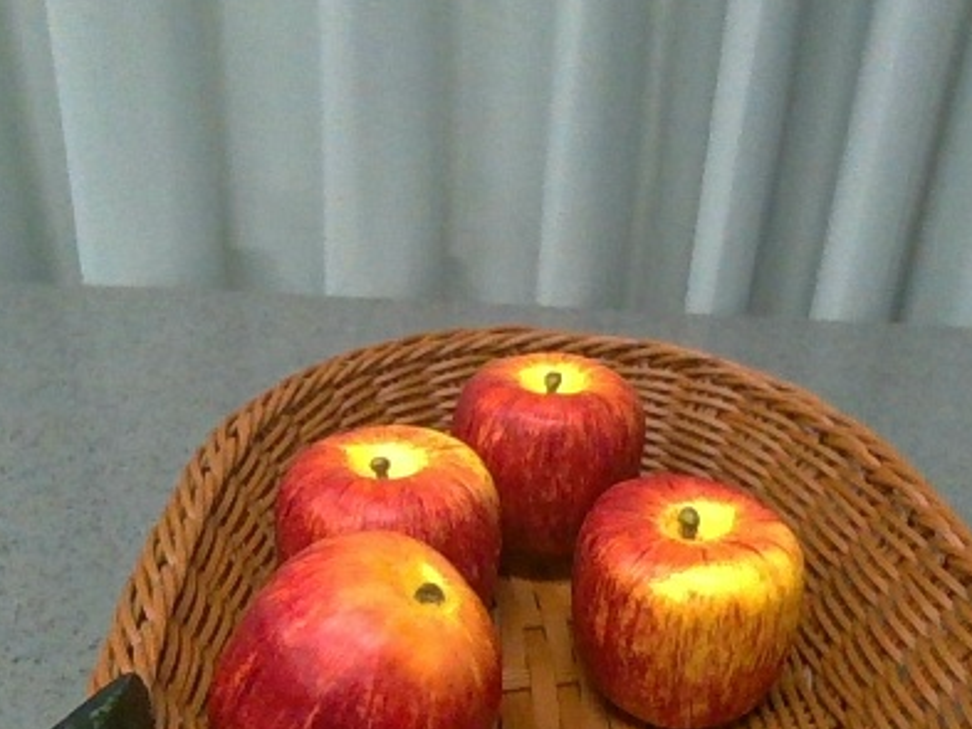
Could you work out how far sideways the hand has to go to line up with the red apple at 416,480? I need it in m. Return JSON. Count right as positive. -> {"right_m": -0.022}
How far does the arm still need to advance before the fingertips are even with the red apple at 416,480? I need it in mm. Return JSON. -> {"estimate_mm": 179}
